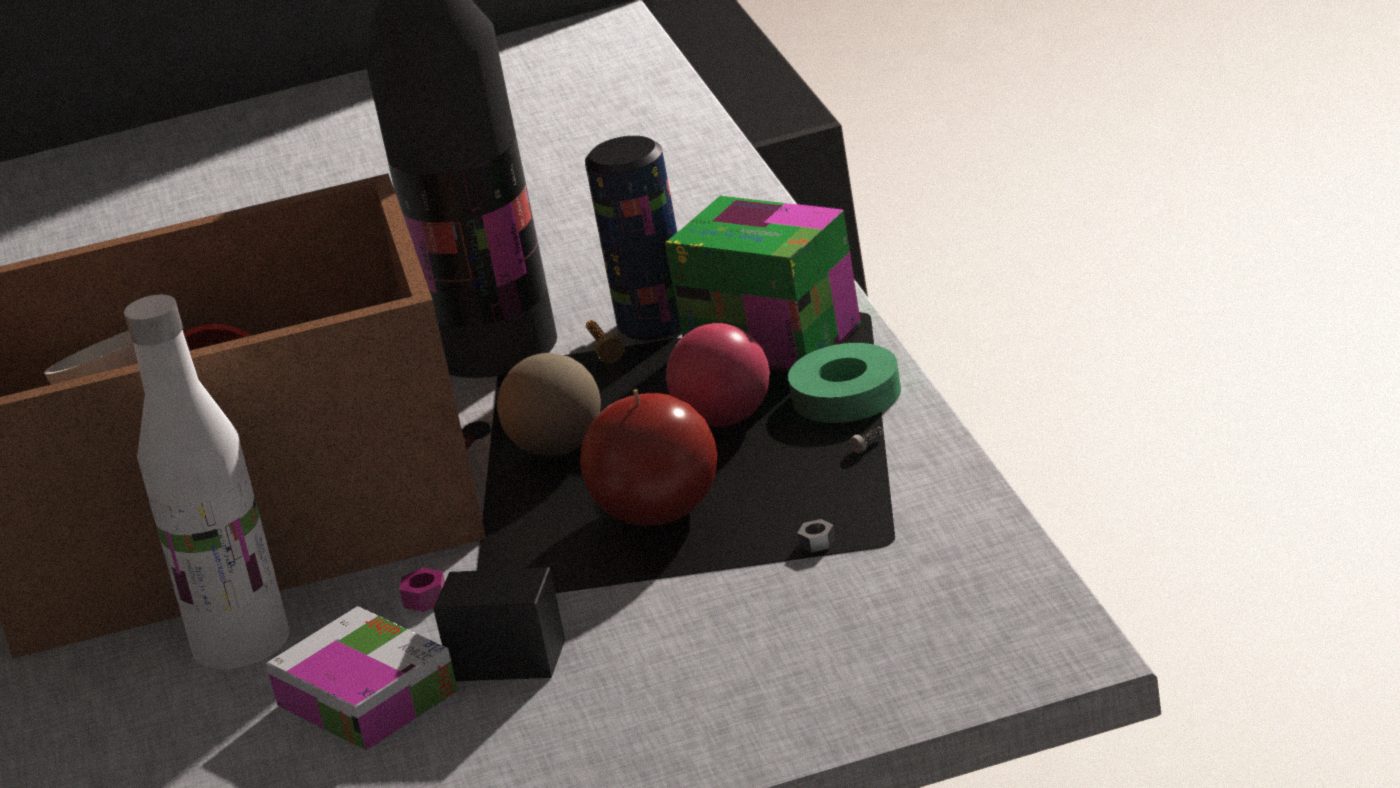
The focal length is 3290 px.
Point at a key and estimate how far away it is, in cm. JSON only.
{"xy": [475, 432], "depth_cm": 217.5}
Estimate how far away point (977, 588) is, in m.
1.918
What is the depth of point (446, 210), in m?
2.187
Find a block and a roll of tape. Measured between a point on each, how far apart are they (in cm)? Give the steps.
Block: pixel (500, 624), depth ~ 189.4 cm
Roll of tape: pixel (844, 382), depth ~ 212.0 cm
Gap in the image plane ~ 25.1 cm
Depth gap = 212.0 - 189.4 = 22.6 cm
Straight-line distance = sqrt(gap in the image plane**2 + depth gap**2) = sqrt(25.1**2 + 22.6**2) = 33.8 cm
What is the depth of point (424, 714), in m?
1.896
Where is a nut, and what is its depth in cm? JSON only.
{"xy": [421, 589], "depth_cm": 199.2}
